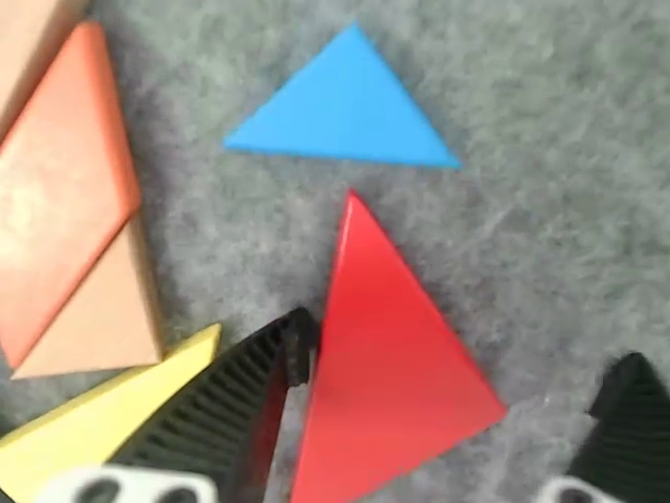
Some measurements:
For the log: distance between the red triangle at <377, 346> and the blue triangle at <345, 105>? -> Somewhere around 55 mm.
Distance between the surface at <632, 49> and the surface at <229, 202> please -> roughly 90 mm
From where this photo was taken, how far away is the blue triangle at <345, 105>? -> Approximately 92 mm.
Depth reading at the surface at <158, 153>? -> The camera is 102 mm from the surface at <158, 153>.
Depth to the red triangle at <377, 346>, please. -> Close to 112 mm.
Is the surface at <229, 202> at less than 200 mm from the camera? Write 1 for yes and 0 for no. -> 1
